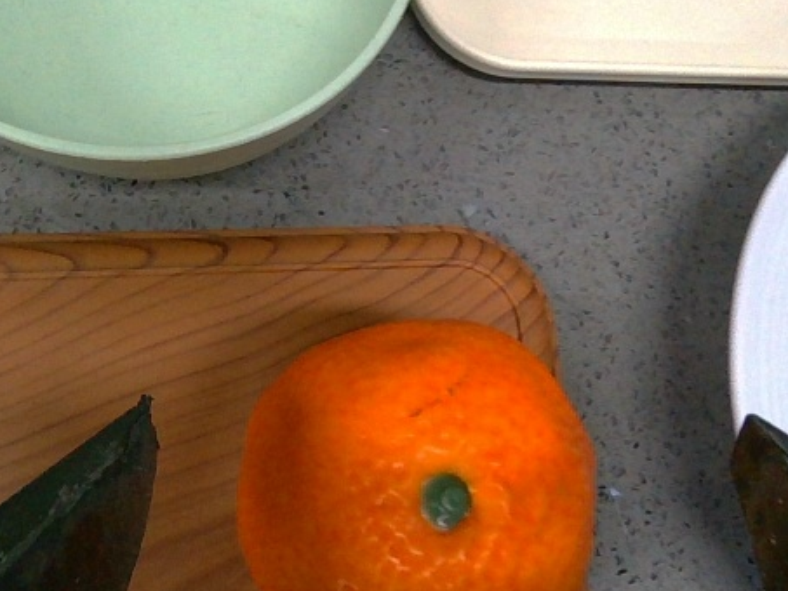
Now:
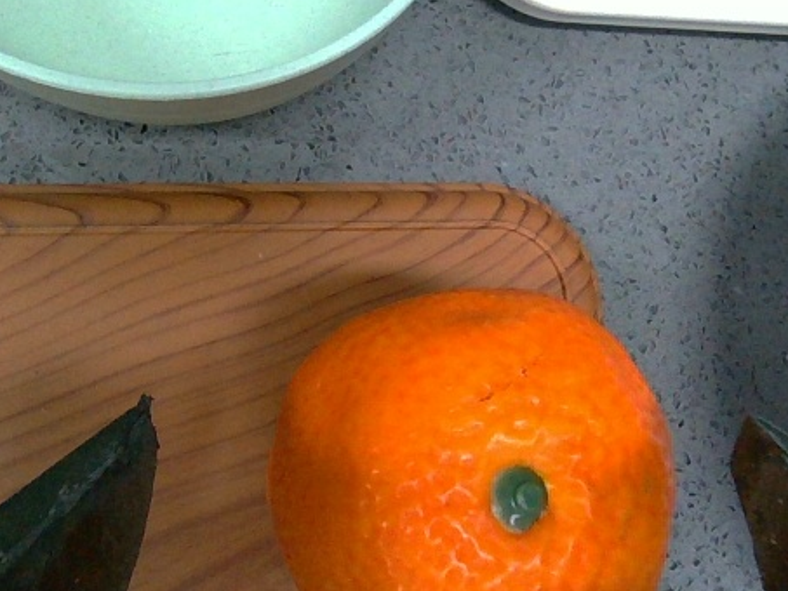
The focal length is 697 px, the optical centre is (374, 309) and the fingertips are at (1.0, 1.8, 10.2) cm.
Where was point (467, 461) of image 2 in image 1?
[399, 468]
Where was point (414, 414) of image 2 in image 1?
[354, 428]
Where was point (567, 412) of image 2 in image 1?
[488, 425]
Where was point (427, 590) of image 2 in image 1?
[364, 582]
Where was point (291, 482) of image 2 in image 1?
[253, 492]
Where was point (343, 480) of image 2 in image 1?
[293, 487]
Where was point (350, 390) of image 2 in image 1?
[300, 409]
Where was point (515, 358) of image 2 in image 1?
[442, 379]
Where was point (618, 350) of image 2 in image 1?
[540, 371]
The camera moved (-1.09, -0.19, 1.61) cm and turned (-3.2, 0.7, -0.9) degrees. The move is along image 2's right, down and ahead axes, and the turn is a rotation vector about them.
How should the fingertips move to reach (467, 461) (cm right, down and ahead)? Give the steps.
Same point in image 1: (399, 468)
Lens distortion: small
Without the rotation = (399, 468) rotated by (3.2, -0.7, 0.9) degrees = (388, 428)
Disparity in x = 388 − 467 = -79 px
Pixels from centre = 388 − 374 = 14 px
Depth = (focal length × move right − pixels from centre × move ahead) / disparity = (697 × (-1.09) − 14 × 1.61) / (-79) = (-759.73 − 22.54) / (-79) = -782.27 / (-79) = 9.9 cm
Right of the camera = (x − centre x) × depth / focal length = (467 − 374) × 9.9 / 697 = 1.3 cm
Down from the camera = (y − centre y) × depth / focal length = (461 − 309) × 9.9 / 697 = 2.2 cm
Offset = (right, down, depth) − fingertips = (1.3, 2.2, 9.9) − (1.0, 1.8, 10.2) = (0.3, 0.4, -0.3) cm
Between the fingers? yes
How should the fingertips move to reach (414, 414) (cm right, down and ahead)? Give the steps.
Same point in image 1: (354, 428)
Lens distortion: small
Without the rotation = (354, 428) rotated by (3.2, -0.7, 0.9) degrees = (344, 388)
Disparity in x = 344 − 414 = -70 px
Pixels from centre = 344 − 374 = -30 px
Depth = (focal length × move right − pixels from centre × move ahead) / disparity = (697 × (-1.09) − (-30) × 1.61) / (-70) = (-759.73 − (-48.3)) / (-70) = -711.43 / (-70) = 10.2 cm
Right of the camera = (x − centre x) × depth / focal length = (414 − 374) × 10.2 / 697 = 0.6 cm
Down from the camera = (y − centre y) × depth / focal length = (414 − 309) × 10.2 / 697 = 1.5 cm
Offset = (right, down, depth) − fingertips = (0.6, 1.5, 10.2) − (1.0, 1.8, 10.2) = (-0.4, -0.3, 0.0) cm
Between the fingers? yes
